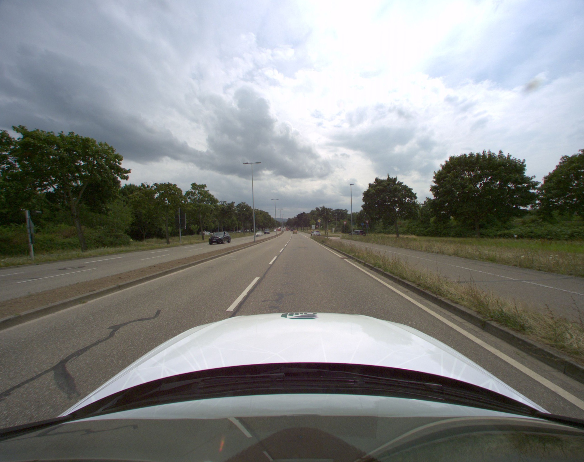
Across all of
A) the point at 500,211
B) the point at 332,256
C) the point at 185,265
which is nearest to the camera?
the point at 185,265

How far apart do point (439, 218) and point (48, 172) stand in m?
45.9

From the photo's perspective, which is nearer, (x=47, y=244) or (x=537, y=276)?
(x=537, y=276)

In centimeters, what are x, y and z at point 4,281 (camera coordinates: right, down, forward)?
(-1086, 191, 815)

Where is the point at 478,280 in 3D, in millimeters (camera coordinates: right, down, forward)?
(4640, 1274, 5549)

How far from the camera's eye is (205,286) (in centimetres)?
608

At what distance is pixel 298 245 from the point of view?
76.8 feet

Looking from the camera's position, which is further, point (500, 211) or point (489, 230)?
point (489, 230)

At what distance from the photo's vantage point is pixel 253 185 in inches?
1120

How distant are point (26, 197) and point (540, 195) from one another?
5285 centimetres

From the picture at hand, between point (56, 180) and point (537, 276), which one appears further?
point (56, 180)

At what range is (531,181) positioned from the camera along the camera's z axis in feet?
87.3

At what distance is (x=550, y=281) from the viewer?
17.0ft

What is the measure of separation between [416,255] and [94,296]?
39.6 feet

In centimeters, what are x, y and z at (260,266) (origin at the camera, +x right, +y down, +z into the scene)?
(-153, 157, 937)

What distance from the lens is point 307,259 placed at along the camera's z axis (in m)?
11.7

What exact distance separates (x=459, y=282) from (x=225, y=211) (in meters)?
53.8

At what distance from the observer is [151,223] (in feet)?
192

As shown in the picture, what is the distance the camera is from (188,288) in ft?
19.2

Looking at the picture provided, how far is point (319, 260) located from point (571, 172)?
32.1 metres

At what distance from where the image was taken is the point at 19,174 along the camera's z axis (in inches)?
601

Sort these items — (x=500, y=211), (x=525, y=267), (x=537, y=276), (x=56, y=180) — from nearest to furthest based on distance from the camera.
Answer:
1. (x=537, y=276)
2. (x=525, y=267)
3. (x=56, y=180)
4. (x=500, y=211)

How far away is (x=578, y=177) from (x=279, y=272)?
42.3 m
